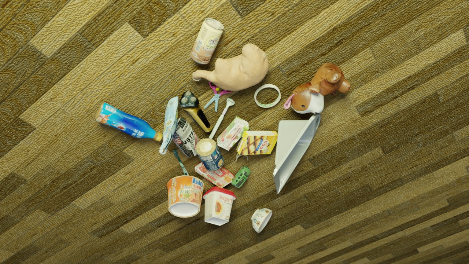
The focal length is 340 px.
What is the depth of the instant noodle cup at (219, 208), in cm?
135.5
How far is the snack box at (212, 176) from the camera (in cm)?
131.1
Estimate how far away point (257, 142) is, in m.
1.17
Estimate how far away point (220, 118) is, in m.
1.14
